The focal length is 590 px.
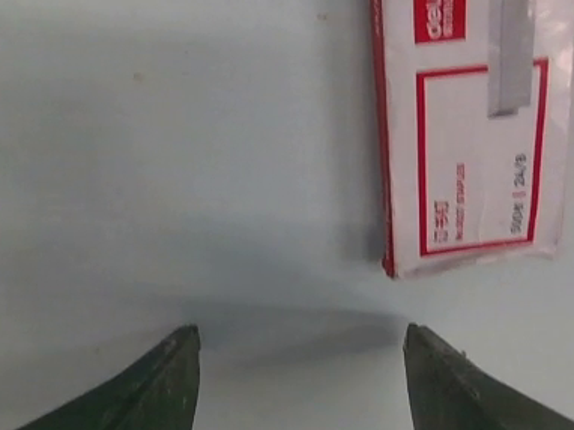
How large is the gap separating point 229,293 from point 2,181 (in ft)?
0.193

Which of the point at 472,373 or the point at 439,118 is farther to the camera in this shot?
the point at 439,118

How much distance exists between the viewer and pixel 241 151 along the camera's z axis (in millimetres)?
133

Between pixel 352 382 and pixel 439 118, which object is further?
pixel 352 382

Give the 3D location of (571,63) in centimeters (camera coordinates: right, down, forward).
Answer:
(5.7, -3.0, 11.5)

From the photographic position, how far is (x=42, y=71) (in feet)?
0.407

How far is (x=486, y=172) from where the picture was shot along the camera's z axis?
12.5cm

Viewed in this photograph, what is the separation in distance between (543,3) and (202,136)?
74mm

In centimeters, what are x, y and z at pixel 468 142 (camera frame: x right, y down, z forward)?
(3.8, -1.5, 12.1)

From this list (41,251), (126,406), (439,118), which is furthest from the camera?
(41,251)

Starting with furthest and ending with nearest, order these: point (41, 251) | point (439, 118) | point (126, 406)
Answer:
point (41, 251) > point (439, 118) > point (126, 406)

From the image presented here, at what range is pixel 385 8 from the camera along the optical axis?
0.362 feet

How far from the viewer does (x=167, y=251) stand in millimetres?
143

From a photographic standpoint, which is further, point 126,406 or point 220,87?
point 220,87

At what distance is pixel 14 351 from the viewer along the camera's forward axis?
15.5 cm

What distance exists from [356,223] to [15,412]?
0.109 meters

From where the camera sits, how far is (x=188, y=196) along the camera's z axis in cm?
13.7

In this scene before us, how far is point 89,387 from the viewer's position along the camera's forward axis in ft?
0.298

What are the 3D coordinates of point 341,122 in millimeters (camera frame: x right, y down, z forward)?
(12, -20, 130)

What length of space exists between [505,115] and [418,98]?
19mm

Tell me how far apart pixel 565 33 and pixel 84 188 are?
0.352 ft

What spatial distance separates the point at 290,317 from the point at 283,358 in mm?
14

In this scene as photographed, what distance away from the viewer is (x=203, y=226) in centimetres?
14.1
